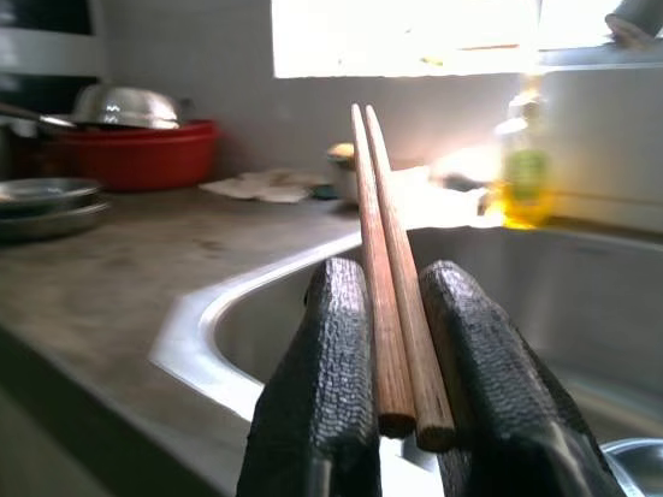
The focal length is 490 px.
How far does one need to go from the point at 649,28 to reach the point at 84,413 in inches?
17.75

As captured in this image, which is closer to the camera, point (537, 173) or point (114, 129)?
point (537, 173)

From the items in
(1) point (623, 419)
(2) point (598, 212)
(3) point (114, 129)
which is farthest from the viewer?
(3) point (114, 129)

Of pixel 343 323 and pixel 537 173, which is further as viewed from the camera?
pixel 537 173

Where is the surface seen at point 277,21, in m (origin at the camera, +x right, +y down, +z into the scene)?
(-0.098, -0.412, 0.880)

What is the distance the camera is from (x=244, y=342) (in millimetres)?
409

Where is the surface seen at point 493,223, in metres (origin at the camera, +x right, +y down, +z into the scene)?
(0.207, -0.032, 0.616)

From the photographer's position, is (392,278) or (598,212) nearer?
(392,278)

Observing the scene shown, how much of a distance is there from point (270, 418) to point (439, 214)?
607 millimetres

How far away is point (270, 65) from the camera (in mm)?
908

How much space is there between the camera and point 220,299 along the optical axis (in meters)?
0.399

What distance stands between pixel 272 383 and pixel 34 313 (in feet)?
1.278

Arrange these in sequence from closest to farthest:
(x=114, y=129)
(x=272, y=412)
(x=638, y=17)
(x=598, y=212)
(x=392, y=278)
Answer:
(x=272, y=412), (x=392, y=278), (x=638, y=17), (x=598, y=212), (x=114, y=129)

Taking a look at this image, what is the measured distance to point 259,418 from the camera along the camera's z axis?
0.063m

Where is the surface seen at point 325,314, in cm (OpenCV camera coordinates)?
(-0.1, 1.0, 7.4)

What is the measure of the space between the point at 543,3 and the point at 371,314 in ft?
2.387

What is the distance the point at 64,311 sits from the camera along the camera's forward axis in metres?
0.386

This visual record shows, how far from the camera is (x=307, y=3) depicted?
0.906m

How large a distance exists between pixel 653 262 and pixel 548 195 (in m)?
0.139

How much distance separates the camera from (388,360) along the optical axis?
75mm

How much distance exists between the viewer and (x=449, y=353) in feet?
0.235

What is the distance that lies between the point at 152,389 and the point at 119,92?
0.737 m

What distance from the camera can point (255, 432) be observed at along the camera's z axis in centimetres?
6.2
